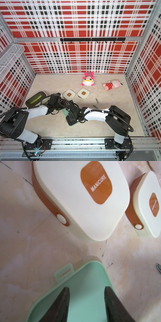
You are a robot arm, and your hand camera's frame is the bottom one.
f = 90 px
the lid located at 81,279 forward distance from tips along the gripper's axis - 0.019 m
